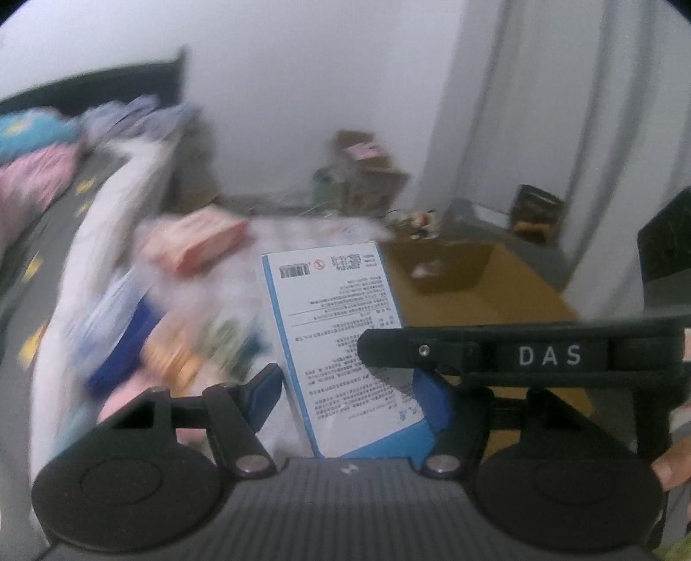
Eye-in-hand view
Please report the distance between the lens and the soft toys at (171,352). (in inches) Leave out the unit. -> 11.7
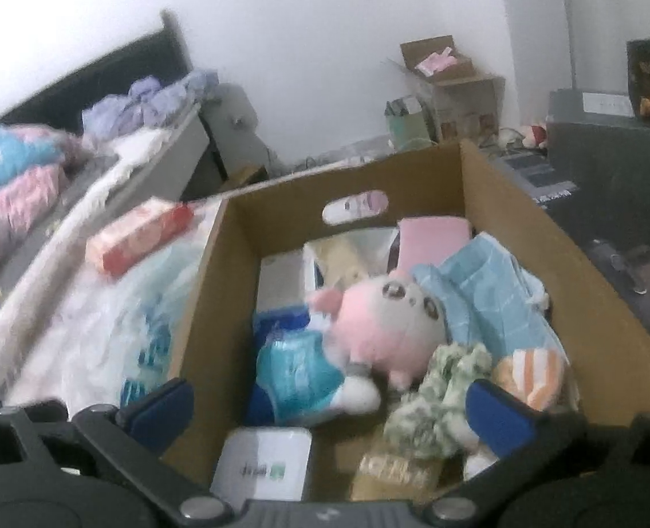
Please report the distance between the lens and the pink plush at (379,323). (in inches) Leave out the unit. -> 13.0
